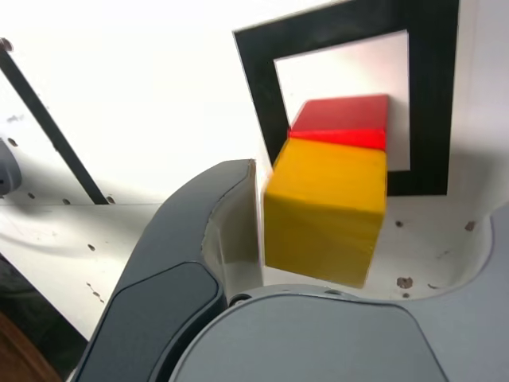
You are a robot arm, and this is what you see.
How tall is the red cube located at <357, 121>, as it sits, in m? 0.040 m
